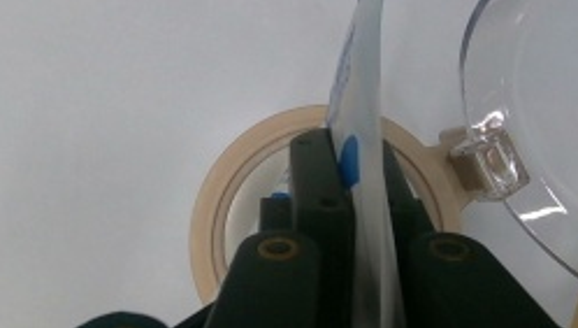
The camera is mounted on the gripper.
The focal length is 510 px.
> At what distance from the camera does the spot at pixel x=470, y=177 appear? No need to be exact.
~14 centimeters
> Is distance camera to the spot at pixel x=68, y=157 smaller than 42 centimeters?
Yep
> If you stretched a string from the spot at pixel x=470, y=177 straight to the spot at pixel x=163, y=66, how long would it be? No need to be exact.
~15 centimeters
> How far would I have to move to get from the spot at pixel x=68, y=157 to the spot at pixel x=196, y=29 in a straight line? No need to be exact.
~8 centimeters
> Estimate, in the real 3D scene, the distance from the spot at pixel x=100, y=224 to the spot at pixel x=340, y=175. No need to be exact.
~17 centimeters
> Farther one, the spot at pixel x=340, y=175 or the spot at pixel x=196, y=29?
The spot at pixel x=196, y=29
